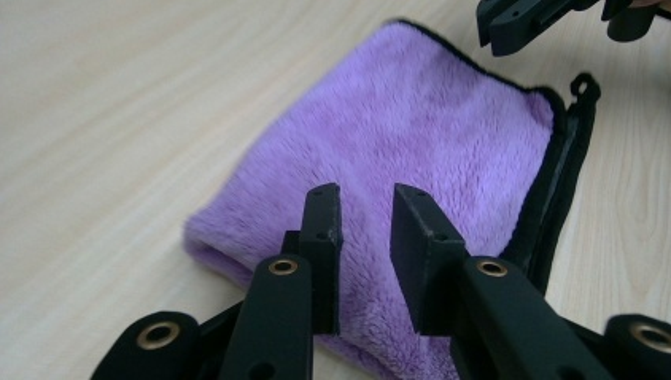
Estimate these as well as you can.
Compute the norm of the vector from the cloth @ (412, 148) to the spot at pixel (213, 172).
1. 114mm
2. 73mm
1.
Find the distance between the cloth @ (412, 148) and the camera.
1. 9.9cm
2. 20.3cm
2.
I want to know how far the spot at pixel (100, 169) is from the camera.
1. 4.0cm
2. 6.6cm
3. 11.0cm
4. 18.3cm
4.
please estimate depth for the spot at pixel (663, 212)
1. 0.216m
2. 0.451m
1.
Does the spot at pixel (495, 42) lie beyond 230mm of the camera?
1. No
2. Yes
1.
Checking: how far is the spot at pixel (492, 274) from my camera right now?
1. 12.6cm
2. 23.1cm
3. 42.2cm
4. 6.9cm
4.
